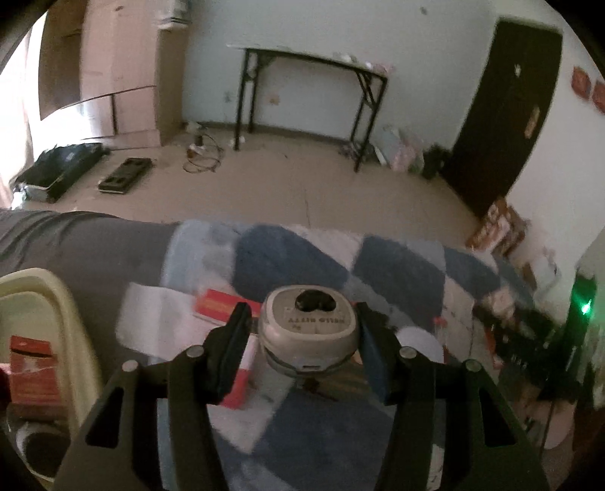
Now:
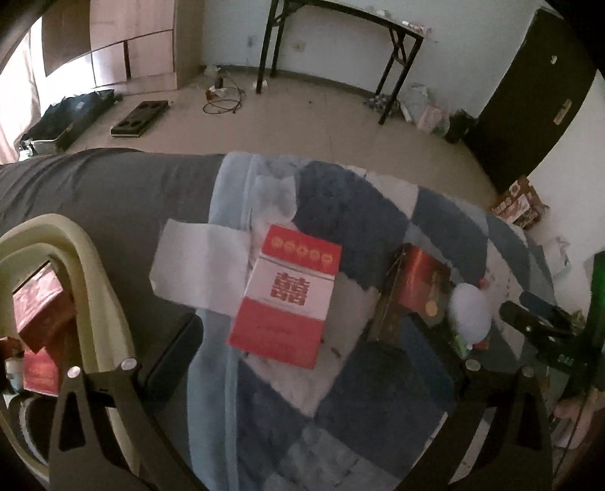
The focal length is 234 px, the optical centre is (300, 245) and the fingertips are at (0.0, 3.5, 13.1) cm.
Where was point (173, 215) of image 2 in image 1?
[134, 279]
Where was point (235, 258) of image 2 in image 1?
[182, 317]
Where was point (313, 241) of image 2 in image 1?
[245, 301]
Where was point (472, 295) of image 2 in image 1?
[418, 336]
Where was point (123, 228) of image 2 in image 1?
[97, 287]
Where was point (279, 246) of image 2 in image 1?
[214, 307]
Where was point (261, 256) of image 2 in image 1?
[200, 316]
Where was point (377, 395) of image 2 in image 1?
[315, 437]
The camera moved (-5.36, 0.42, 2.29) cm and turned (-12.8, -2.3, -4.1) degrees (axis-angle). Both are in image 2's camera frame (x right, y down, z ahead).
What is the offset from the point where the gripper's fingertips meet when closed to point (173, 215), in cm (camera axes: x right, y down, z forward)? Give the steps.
Match in image 1: (134, 279)
Lens distortion: too large to triangulate
Depth ≈ 18.9 cm
Right of the camera ≈ -11.5 cm
Down from the camera ≈ -2.7 cm
Offset = (right, down, depth) - fingertips = (-11.5, -2.7, 18.9) - (0.0, 3.5, 13.1) = (-11.5, -6.2, 5.8) cm
Between the fingers? no
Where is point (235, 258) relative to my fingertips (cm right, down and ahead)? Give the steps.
Match in image 1: (182, 317)
Lens distortion: too large to triangulate
Depth ≈ 18.0 cm
Right of the camera = (x - centre x) × depth / focal length = (235 - 300) × 18.0 / 234 = -5.0 cm
Down from the camera = (y - centre y) × depth / focal length = (258 - 245) × 18.0 / 234 = 1.0 cm
Offset = (right, down, depth) - fingertips = (-5.0, 1.0, 18.0) - (0.0, 3.5, 13.1) = (-5.0, -2.5, 4.9) cm
Between the fingers? no
